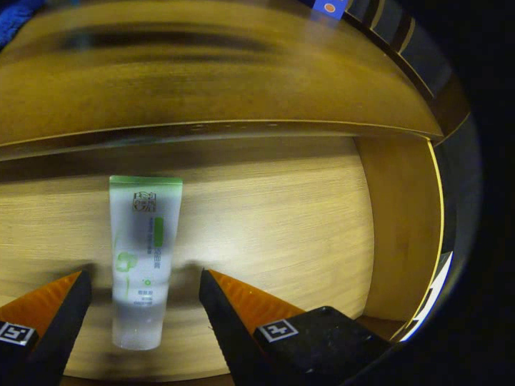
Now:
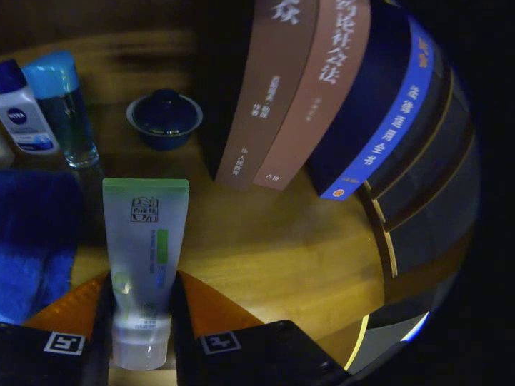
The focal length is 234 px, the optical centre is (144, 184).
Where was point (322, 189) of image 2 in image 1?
[310, 2]
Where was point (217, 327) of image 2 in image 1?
on the gripper
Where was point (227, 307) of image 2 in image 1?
on the gripper
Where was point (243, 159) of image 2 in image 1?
out of view
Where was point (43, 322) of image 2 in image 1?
on the gripper
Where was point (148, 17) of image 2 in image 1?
out of view
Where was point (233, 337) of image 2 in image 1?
on the gripper
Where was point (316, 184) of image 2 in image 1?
out of view
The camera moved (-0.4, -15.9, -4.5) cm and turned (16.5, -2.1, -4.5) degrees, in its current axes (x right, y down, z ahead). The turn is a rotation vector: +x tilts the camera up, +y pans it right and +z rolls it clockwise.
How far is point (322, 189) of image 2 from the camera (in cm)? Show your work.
In image 1: (310, 2)
Lens distortion: too large to triangulate
Estimated depth ≈ 19.4 cm
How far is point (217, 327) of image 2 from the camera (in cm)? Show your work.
In image 1: it moves with the camera, so can't triangulate
Estimated depth ≈ 7.0 cm
